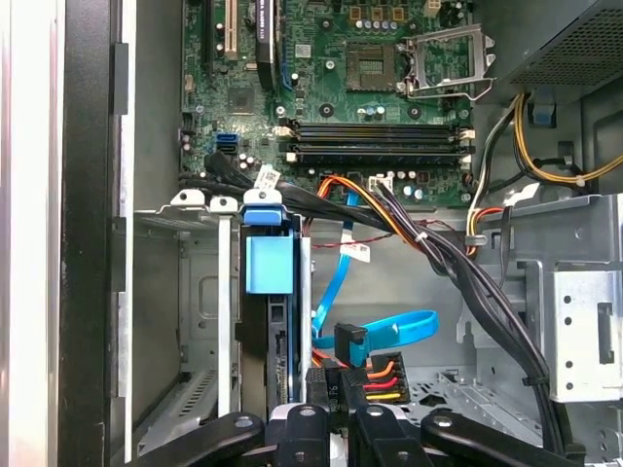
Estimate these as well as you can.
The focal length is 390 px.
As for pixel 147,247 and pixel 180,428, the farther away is pixel 147,247.
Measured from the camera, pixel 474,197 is 318 millimetres away.
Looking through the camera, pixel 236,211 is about 176 millimetres away.
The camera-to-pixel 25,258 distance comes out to 326 millimetres.
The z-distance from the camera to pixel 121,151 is 165 millimetres.
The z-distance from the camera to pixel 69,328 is 155 millimetres.
